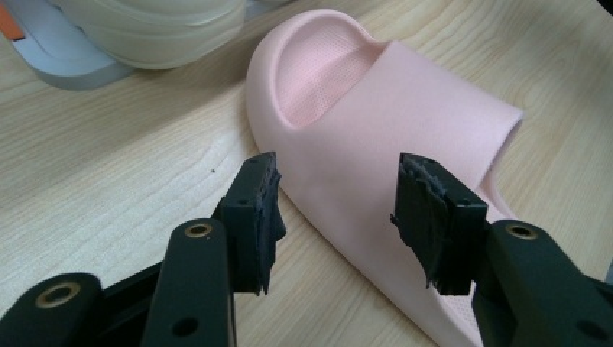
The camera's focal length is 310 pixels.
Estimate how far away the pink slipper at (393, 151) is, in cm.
15.8
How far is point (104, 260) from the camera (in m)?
0.14
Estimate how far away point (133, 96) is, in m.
0.17
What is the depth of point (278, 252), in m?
0.17
